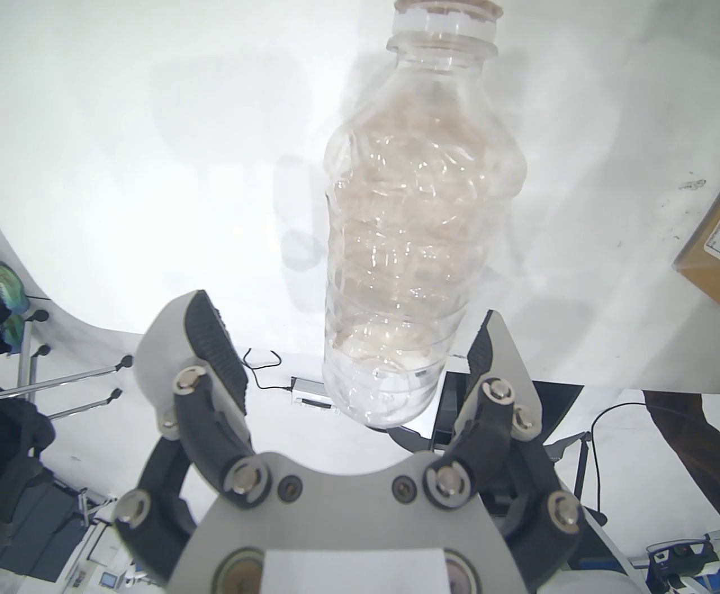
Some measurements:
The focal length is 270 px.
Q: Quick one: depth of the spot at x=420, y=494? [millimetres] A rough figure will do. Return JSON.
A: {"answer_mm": 57}
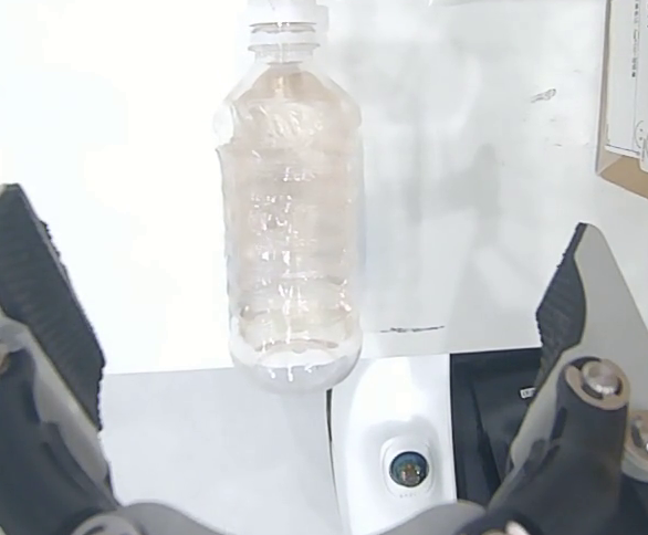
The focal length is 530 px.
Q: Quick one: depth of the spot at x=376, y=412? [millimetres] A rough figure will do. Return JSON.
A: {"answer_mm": 674}
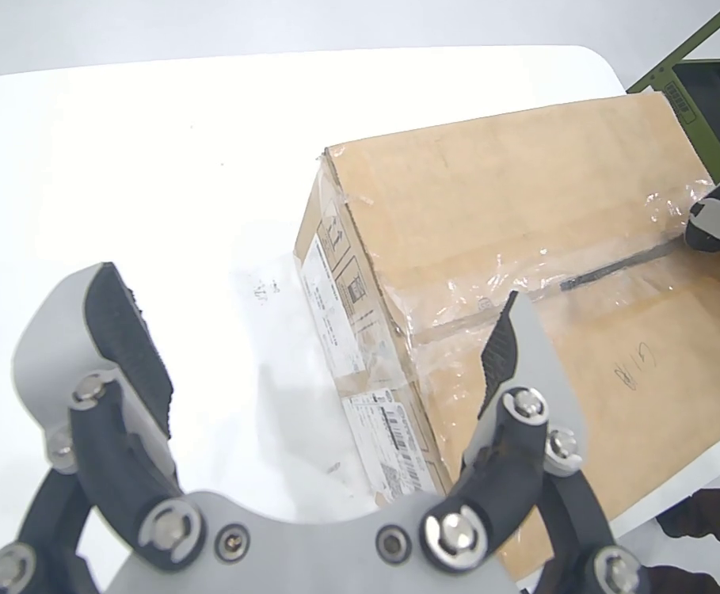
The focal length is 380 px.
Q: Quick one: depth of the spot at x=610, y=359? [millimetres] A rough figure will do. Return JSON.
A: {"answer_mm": 236}
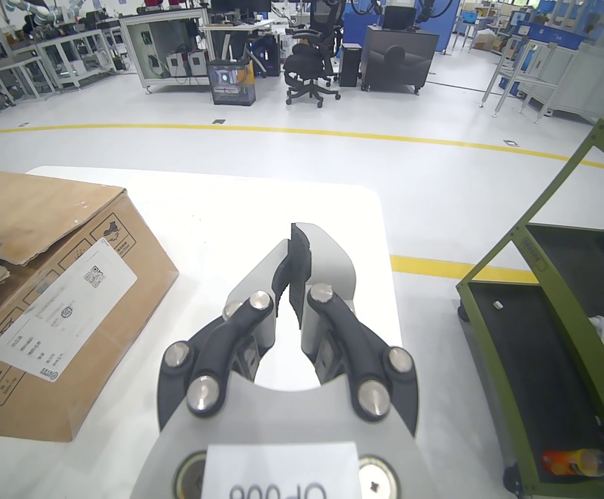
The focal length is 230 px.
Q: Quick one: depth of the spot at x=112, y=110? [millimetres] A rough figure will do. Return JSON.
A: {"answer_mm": 2662}
